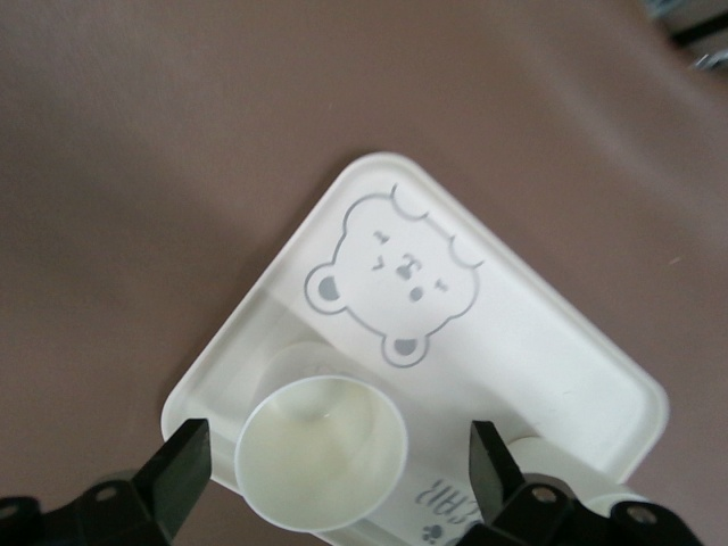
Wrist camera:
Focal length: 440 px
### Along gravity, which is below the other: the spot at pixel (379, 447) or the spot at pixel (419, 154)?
spot at pixel (419, 154)

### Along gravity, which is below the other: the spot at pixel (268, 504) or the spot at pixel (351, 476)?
spot at pixel (351, 476)

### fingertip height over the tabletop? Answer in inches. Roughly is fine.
4

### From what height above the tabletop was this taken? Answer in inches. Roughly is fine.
10

